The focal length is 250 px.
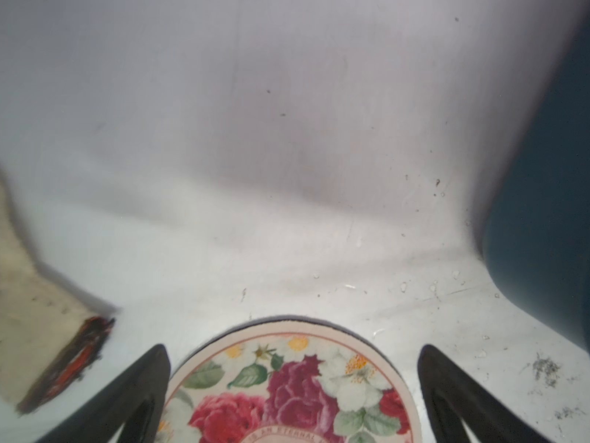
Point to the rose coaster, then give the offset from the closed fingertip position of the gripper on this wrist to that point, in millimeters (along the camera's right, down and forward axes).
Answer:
(292, 391), offset (-3, 49, 59)

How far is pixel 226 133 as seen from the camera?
13.4 cm

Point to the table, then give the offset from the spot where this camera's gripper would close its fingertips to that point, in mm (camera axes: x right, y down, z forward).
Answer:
[255,191], offset (-24, -65, 43)

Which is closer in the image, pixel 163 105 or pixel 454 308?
pixel 163 105

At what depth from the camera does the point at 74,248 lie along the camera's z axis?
13.8 centimetres

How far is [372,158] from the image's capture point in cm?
13.8

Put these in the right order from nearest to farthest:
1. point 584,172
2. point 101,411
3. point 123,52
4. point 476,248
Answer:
point 101,411 → point 584,172 → point 123,52 → point 476,248

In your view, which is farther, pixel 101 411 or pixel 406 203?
pixel 406 203

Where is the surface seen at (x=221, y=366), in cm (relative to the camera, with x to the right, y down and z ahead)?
(-4.4, 8.1, 15.0)

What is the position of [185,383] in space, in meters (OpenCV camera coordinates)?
(-0.065, 0.090, 0.150)

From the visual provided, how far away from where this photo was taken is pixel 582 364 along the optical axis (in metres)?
0.162

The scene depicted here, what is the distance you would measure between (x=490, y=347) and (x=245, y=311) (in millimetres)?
157

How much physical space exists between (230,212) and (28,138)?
109 millimetres

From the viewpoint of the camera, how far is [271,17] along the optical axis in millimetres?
128

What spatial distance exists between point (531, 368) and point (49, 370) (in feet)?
0.944

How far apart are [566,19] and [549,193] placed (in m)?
0.103

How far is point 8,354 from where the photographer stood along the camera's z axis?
0.134 meters

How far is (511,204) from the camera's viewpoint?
0.398 feet

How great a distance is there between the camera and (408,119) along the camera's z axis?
5.36 inches
